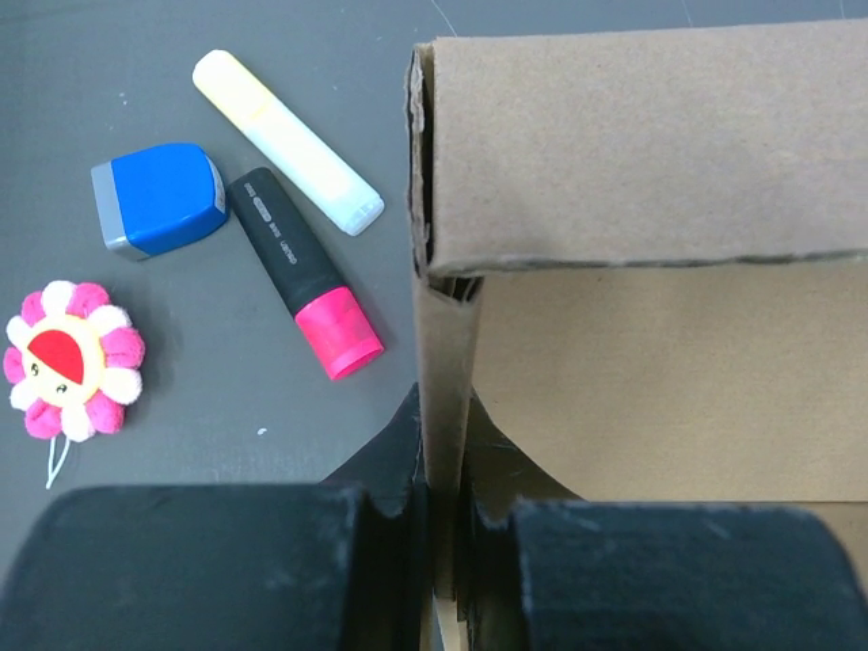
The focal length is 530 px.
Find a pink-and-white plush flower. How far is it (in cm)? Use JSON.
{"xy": [73, 358], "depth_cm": 22.2}
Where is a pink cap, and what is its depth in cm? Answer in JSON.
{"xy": [332, 322], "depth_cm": 22.3}
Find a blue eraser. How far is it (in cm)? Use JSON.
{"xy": [160, 197], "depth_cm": 23.4}
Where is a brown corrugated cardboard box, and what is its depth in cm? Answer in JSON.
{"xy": [680, 172], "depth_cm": 6.6}
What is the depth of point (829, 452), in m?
0.18
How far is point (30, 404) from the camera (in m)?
0.23
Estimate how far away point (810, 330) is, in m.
0.14
